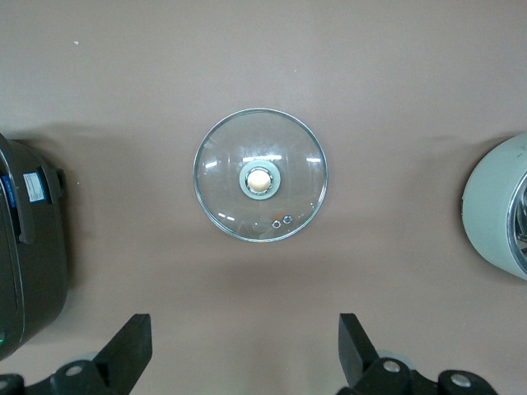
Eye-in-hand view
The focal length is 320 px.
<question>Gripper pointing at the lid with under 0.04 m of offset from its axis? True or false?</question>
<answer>false</answer>
